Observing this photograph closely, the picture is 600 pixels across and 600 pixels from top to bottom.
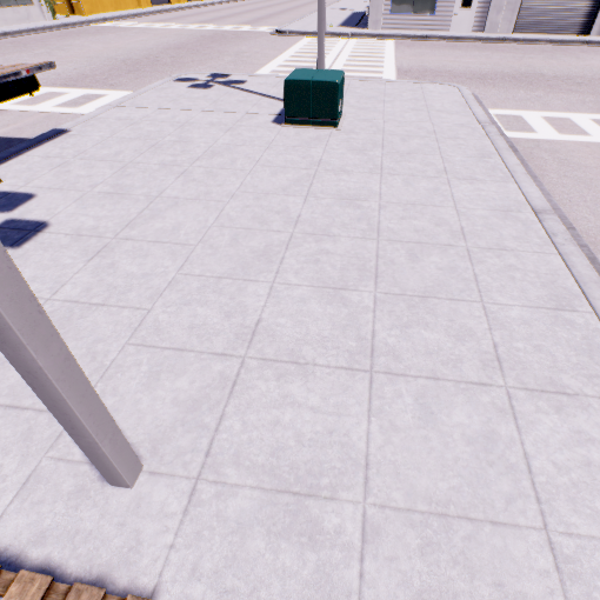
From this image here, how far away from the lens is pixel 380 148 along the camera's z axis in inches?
333

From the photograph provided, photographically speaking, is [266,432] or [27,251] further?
[27,251]

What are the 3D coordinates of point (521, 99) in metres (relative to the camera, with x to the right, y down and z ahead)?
(7.72, -6.91, 13.14)

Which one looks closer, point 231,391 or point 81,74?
point 231,391

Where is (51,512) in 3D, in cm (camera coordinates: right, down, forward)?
(-174, 150, 264)

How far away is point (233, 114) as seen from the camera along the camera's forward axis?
10709mm

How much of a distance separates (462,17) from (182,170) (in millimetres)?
28807

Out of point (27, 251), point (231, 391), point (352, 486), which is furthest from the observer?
point (27, 251)

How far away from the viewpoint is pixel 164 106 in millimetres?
11317

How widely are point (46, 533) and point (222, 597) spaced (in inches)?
51.2

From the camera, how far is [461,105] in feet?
37.5

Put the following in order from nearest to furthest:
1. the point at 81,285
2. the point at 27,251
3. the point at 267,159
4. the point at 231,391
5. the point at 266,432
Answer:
the point at 266,432
the point at 231,391
the point at 81,285
the point at 27,251
the point at 267,159

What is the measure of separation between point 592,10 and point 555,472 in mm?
35102

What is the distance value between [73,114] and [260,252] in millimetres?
10040

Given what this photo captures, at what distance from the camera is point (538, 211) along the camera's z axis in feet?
19.8

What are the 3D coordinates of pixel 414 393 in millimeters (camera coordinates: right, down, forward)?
(1052, 860, 3329)

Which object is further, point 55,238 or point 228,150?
point 228,150

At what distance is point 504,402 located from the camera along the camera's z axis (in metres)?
3.22

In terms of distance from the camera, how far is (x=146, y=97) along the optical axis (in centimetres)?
1219

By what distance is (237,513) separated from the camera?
8.46 feet

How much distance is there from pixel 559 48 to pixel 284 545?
102 feet

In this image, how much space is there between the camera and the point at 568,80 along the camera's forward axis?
617 inches

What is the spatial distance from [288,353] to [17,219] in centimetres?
513
